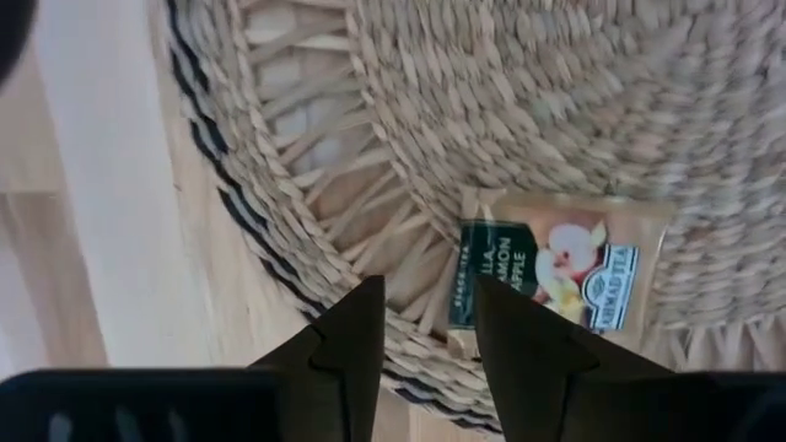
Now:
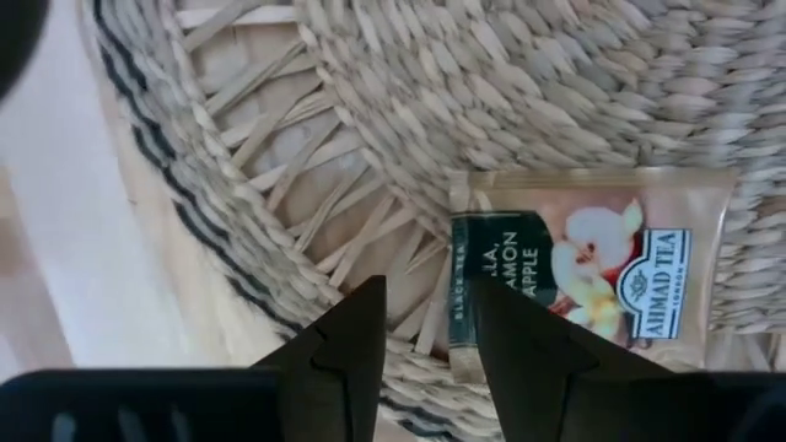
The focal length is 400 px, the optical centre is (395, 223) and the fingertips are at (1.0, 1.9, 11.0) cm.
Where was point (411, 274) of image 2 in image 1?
[422, 266]
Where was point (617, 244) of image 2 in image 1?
[585, 254]
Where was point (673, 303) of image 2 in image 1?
[621, 302]
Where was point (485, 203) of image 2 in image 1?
[488, 214]
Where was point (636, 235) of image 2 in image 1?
[600, 248]
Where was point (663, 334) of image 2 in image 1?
[612, 325]
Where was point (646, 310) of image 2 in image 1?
[602, 306]
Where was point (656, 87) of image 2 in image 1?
[623, 137]
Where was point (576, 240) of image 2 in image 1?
[555, 248]
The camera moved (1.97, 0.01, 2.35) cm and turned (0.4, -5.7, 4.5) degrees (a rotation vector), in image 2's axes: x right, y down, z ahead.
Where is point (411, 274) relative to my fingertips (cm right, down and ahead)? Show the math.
Match in image 1: (422, 266)
Lens distortion: small
Without the rotation = (422, 266) rotated by (-0.4, 5.7, -4.5) degrees = (466, 266)
Disparity in x = 466 - 411 = 55 px
Pixels from centre = 466 - 395 = 71 px
Depth = (focal length * move right - pixels from centre * move ahead) / disparity = (400 * 1.97 - 71 * 2.35) / 55 = (788 - 166.85) / 55 = 621.15 / 55 = 11.3 cm
Right of the camera = (x - centre x) * depth / focal length = (411 - 395) * 11.3 / 400 = 0.5 cm
Down from the camera = (y - centre y) * depth / focal length = (274 - 223) * 11.3 / 400 = 1.4 cm
From the fingertips = (right, down, depth) - fingertips = (0.5, 1.4, 11.3) - (1.0, 1.9, 11.0) = (-0.5, -0.5, 0.3) cm
Would the fingertips close on that exact spot? yes
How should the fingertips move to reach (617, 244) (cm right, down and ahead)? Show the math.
Match in image 1: (585, 254)
Lens distortion: small
Without the rotation = (585, 254) rotated by (-0.4, 5.7, -4.5) degrees = (639, 241)
Disparity in x = 639 - 617 = 22 px
Pixels from centre = 639 - 395 = 244 px
Depth = (focal length * move right - pixels from centre * move ahead) / disparity = (400 * 1.97 - 244 * 2.35) / 22 = (788 - 573.4) / 22 = 214.6 / 22 = 9.8 cm
Right of the camera = (x - centre x) * depth / focal length = (617 - 395) * 9.8 / 400 = 5.4 cm
Down from the camera = (y - centre y) * depth / focal length = (244 - 223) * 9.8 / 400 = 0.5 cm
From the fingertips = (right, down, depth) - fingertips = (5.4, 0.5, 9.8) - (1.0, 1.9, 11.0) = (4.4, -1.4, -1.2) cm
Would the fingertips close on that exact spot? maybe
